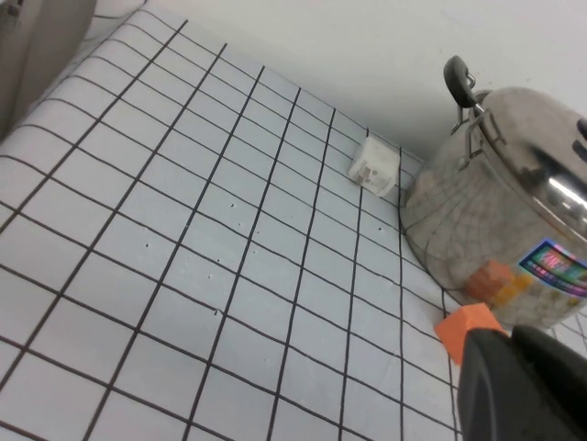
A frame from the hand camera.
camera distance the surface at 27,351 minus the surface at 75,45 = -14.7 in.
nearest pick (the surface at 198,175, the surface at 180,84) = The surface at 198,175.
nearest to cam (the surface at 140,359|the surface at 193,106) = The surface at 140,359.
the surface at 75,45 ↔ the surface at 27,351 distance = 19.0 in.
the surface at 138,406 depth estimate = 11.9 in.
